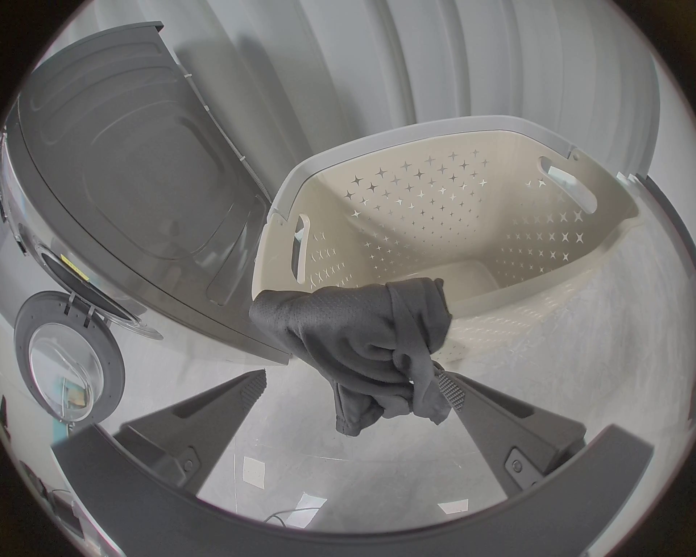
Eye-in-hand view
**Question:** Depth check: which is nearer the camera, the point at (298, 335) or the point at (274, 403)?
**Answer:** point at (298, 335)

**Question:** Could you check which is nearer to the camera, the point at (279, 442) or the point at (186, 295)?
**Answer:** point at (186, 295)

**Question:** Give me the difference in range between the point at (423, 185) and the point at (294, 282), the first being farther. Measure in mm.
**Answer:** 106

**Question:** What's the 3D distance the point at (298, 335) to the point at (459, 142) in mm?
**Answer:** 336

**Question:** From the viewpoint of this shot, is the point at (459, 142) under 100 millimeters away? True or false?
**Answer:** False.

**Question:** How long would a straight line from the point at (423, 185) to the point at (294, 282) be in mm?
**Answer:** 263

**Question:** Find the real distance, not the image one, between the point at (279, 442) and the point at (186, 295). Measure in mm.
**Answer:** 404

